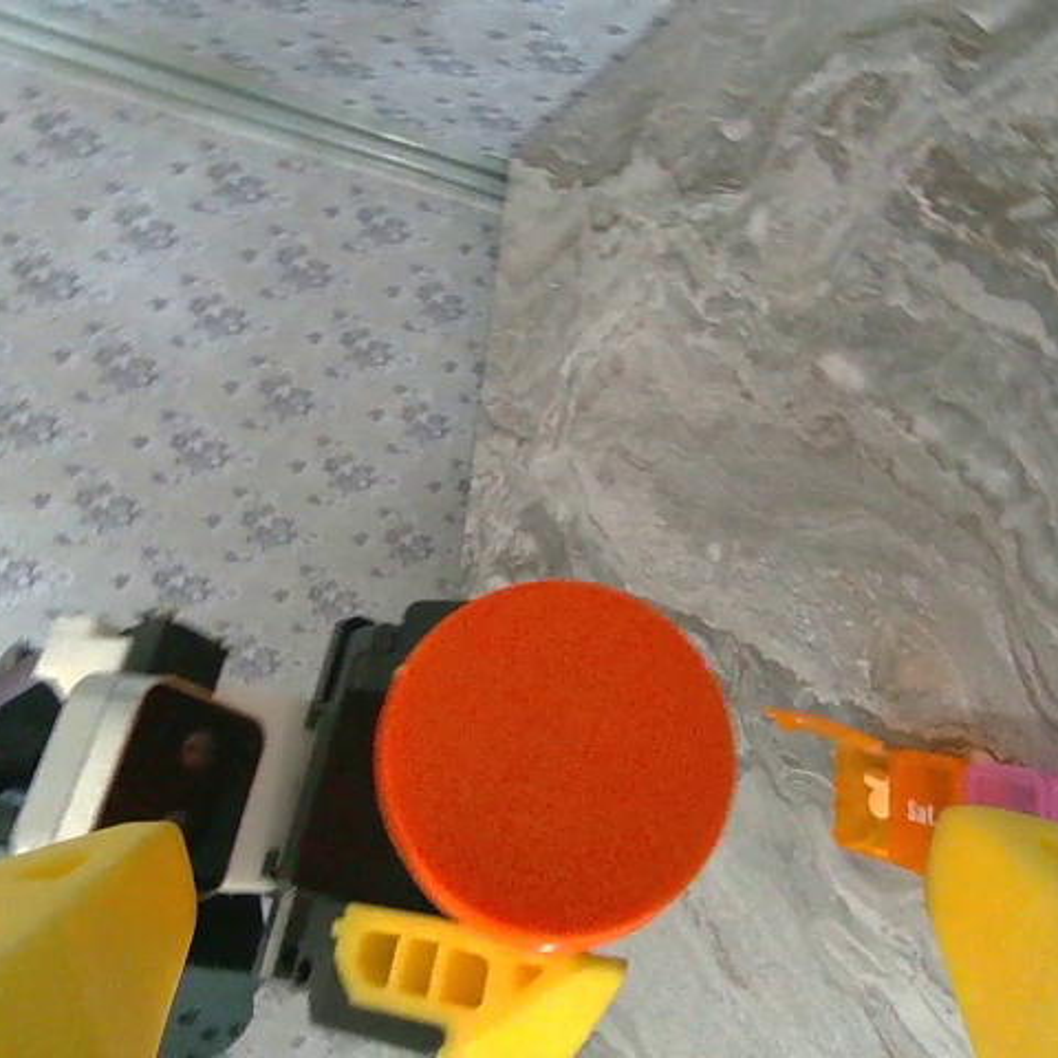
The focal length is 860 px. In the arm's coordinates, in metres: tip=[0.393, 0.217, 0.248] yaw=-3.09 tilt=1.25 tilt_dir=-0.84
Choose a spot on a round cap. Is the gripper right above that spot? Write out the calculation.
Round cap: at (558, 761)
Going straight down, the gripper lands: right of the image
Gap right in the image ≈ -0.017 m
Gap up in the image ≈ 0.012 m
Image right, in the arm's axes = (cos(yaw), sin(yaw)) = (cos(-3.09), sin(-3.09)) = (-0.999, -0.052)
Image up, in the arm's axes = (-sin(yaw), cos(yaw)) = (0.052, -0.999)
Move = gap right · image right + gap up · image up = -0.017 · (-0.999, -0.052) + 0.012 · (0.052, -0.999) = (0.018, -0.011) m
Target = tip + move = (0.393, 0.217) + (0.018, -0.011) = (0.411, 0.206) m
Distance to move = √(0.018² + (-0.011)²) = 0.021 m
Lined up (within 0.02 m)? 0.021 ≥ 0.02, so no
